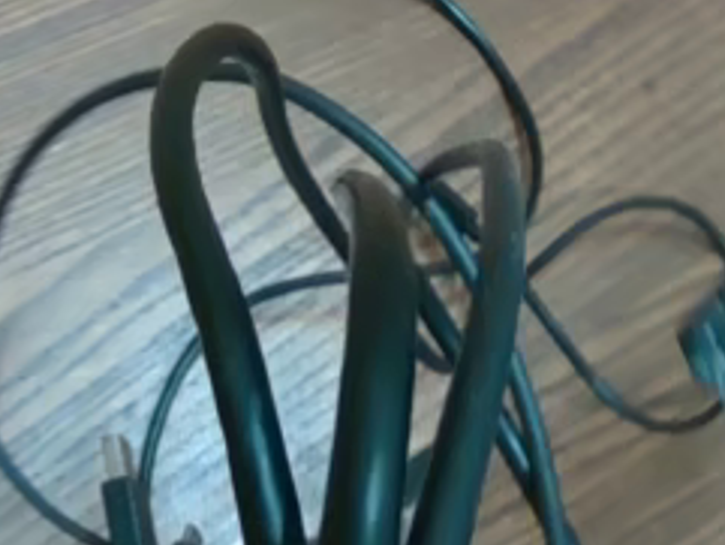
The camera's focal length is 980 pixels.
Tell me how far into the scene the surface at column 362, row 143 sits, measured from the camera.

0.397 metres

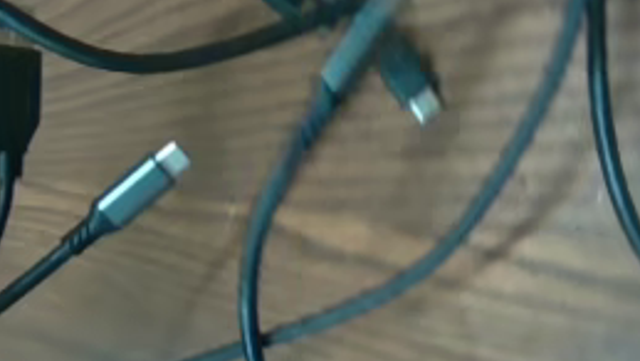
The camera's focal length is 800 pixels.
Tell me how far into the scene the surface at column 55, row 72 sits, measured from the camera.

0.365 metres

